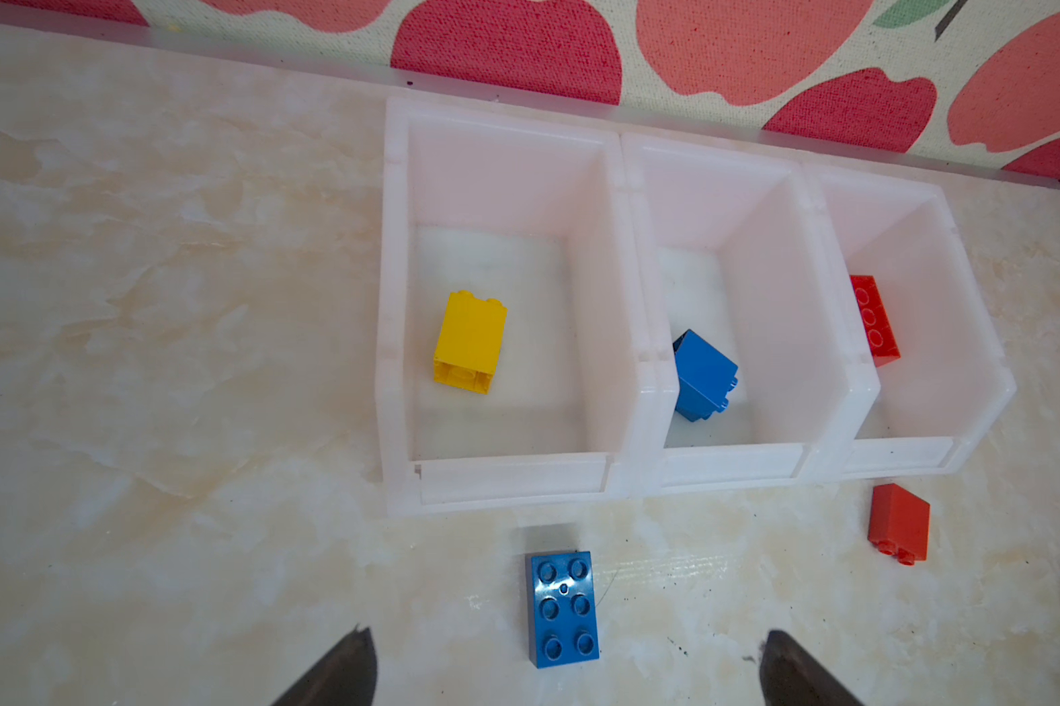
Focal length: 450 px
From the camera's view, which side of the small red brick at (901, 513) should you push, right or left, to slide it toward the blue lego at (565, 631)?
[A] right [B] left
[A]

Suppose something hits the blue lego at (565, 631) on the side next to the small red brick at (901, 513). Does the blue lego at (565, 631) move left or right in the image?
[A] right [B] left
[B]

